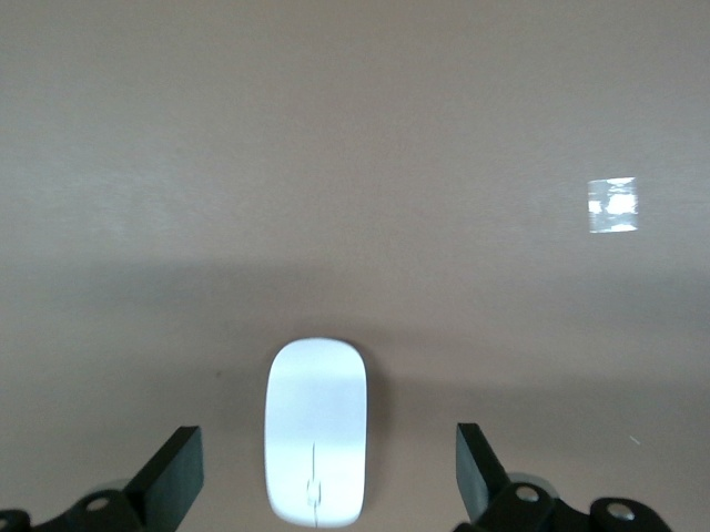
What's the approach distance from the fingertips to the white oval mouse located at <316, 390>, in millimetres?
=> About 77 mm along the axis.
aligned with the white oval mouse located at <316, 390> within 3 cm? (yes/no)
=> Yes
